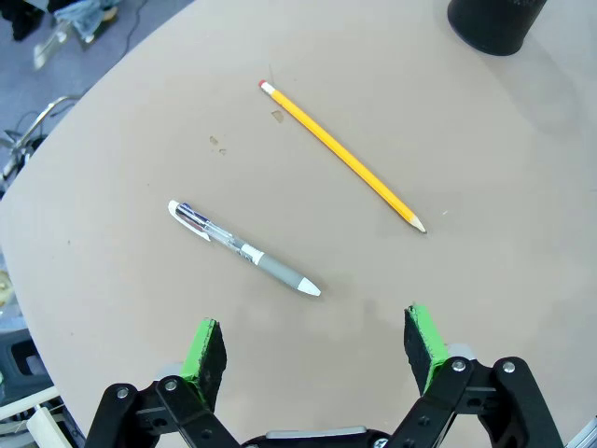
How far does the spot at pixel column 104, row 21 sit from the spot at pixel column 276, row 158?
a) 1153 millimetres
b) 3637 millimetres
c) 2047 millimetres
d) 649 millimetres
Answer: c
Looking at this photo, is the spot at pixel column 96, row 43 farther from the camera than the spot at pixel column 322, row 273?
a) No
b) Yes
Answer: b
I need the actual distance from the spot at pixel column 96, row 43 to the spot at pixel column 530, row 328, not the on-screen one.
a) 1137 millimetres
b) 2172 millimetres
Answer: b
Estimate the distance between the camera and the spot at pixel column 276, row 158.
a) 266 millimetres
b) 485 millimetres
Answer: a
Determine the distance from the spot at pixel column 132, row 319 to the spot at pixel column 135, row 39.
a) 3683 millimetres
b) 1723 millimetres
Answer: b
Is the spot at pixel column 135, row 39 nearer than 3000 millimetres to the camera or not?
a) Yes
b) No
Answer: a
Between the spot at pixel column 104, row 21 and the spot at pixel column 530, row 328, what's closest to the camera?
a) the spot at pixel column 530, row 328
b) the spot at pixel column 104, row 21
Answer: a
I need to know: is the spot at pixel column 132, row 319 over 100 millimetres from the camera?
a) Yes
b) No
Answer: a
